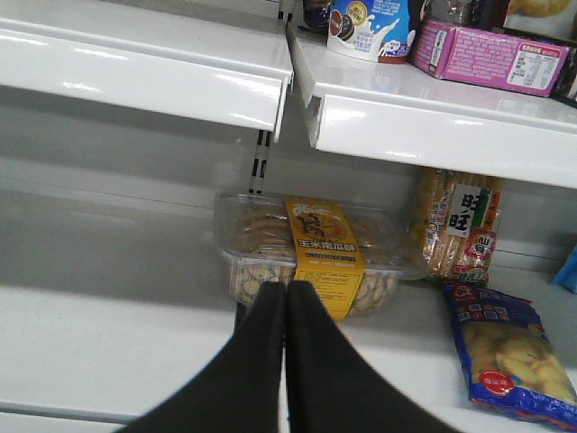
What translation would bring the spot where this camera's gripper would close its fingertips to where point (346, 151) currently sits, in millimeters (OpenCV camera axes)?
(30, -57, 111)

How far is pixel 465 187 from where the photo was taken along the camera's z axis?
59.7cm

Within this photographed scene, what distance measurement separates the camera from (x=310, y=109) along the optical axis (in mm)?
258

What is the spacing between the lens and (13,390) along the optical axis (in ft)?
1.236

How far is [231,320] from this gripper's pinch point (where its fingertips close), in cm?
39.5

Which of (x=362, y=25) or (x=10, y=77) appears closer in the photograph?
(x=10, y=77)

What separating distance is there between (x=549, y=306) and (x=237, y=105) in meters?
0.592

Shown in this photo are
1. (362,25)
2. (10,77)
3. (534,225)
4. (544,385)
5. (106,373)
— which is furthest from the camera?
(534,225)

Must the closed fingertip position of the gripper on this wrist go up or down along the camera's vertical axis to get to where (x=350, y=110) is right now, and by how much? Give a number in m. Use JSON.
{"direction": "up", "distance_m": 0.077}

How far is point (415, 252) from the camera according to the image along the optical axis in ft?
1.718

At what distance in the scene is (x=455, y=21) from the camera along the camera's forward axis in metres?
0.461

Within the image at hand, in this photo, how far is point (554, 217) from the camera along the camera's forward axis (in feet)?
2.259

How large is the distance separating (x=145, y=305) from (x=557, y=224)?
611mm

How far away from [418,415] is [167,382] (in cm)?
39.6

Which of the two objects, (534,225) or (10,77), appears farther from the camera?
(534,225)

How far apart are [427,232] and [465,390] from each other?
0.207 meters

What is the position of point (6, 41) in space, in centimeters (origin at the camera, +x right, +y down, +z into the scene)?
(-14.4, -8.2, 23.0)

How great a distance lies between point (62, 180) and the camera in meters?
0.638

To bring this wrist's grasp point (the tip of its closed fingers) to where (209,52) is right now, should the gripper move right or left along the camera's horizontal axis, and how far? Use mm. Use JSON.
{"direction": "left", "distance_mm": 45}

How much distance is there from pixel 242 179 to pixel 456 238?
0.307 m

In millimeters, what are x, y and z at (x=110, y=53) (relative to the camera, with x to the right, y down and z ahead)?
(-93, -78, 235)

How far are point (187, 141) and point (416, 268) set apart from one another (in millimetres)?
346

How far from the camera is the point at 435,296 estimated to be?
1.992 ft

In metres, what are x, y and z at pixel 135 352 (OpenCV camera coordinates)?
(-0.148, 0.145, 0.434)

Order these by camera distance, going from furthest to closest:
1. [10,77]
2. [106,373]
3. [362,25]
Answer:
[106,373] → [362,25] → [10,77]

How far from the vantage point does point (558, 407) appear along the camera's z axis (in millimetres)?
424

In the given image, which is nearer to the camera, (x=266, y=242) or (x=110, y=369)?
(x=110, y=369)
